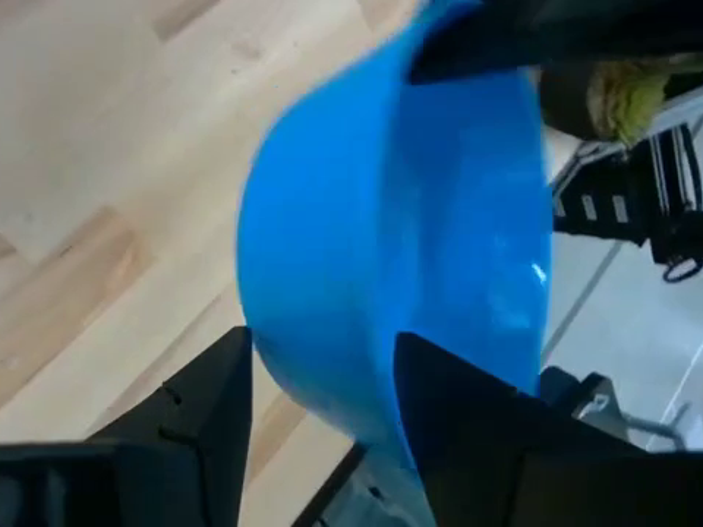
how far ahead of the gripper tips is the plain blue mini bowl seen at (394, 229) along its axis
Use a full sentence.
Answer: The forward offset of the plain blue mini bowl seen at (394, 229) from the gripper's fingertips along the tool axis is 6.6 centimetres.
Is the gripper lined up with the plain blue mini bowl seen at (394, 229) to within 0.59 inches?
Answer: No.
